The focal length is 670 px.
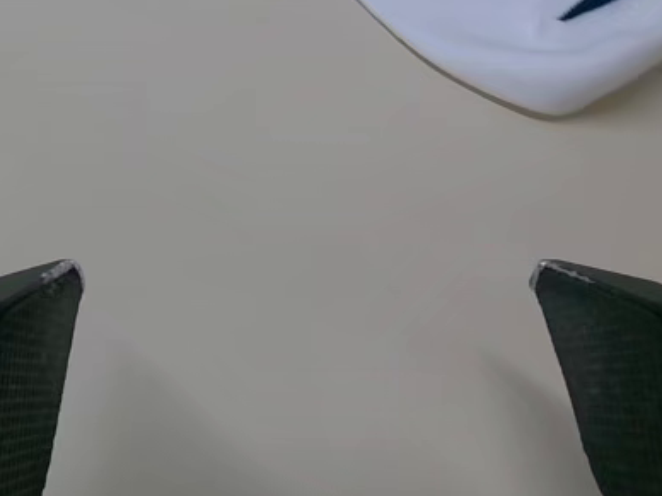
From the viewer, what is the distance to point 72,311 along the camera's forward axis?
0.309 feet

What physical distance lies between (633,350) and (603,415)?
1.2 centimetres

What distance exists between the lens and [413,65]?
20.2cm

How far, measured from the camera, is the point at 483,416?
120 mm

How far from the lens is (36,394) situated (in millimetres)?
80

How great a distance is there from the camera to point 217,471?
111 millimetres

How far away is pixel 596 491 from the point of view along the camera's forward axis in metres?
0.104

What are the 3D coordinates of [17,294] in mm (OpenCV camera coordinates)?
(-37, 6, 76)

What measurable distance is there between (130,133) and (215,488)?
100mm

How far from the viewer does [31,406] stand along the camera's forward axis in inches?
3.09

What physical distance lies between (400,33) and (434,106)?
35mm

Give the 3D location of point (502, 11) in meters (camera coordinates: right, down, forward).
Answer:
(0.054, -0.075, 0.215)

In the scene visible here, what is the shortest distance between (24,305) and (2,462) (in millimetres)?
18

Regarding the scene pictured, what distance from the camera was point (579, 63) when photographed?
19.1 centimetres

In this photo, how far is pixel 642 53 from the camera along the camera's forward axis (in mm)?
189

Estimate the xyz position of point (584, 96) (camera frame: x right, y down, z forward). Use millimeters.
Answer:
(69, -42, 189)

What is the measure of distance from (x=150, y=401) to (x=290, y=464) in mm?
27

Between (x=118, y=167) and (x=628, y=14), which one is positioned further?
(x=628, y=14)

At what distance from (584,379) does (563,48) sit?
5.24 inches
